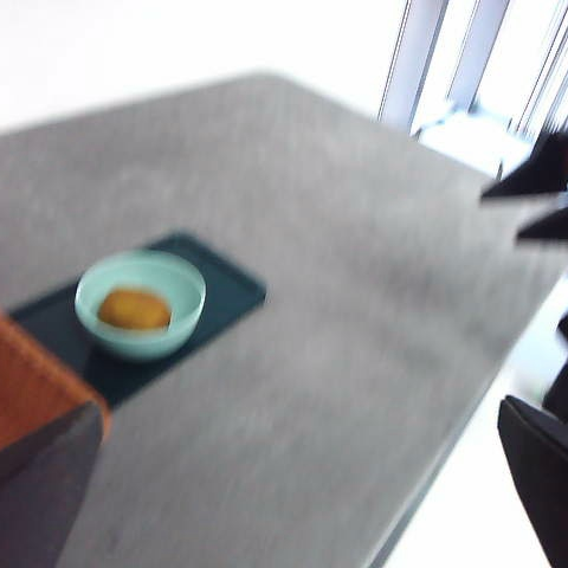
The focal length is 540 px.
distance from fingertips to the wicker basket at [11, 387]: 41.7 centimeters
